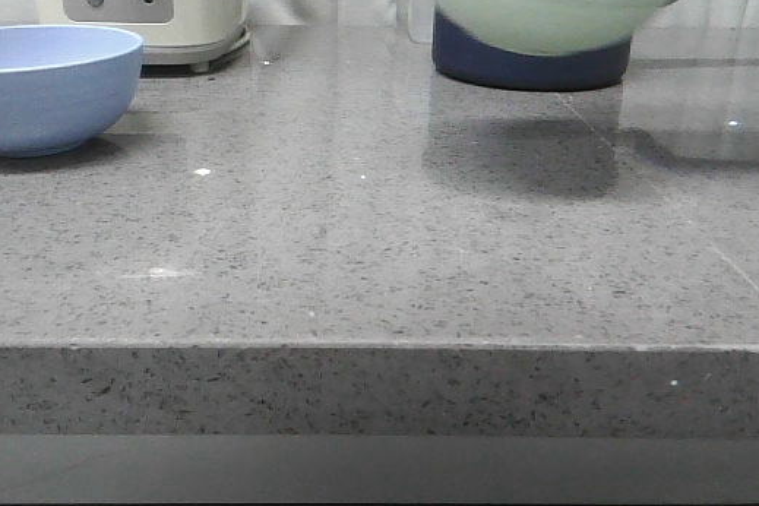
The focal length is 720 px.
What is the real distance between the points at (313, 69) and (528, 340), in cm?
69.7
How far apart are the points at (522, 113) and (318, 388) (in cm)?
35.8
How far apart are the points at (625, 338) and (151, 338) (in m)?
0.161
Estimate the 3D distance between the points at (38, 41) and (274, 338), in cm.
33.0
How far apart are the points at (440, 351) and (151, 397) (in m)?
0.102
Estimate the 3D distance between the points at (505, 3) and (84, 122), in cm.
22.8
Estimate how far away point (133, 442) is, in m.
0.283
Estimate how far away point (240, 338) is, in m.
0.244
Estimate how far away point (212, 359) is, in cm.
24.5
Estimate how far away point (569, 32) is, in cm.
31.3
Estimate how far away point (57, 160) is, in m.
0.411
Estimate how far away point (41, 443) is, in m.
0.283
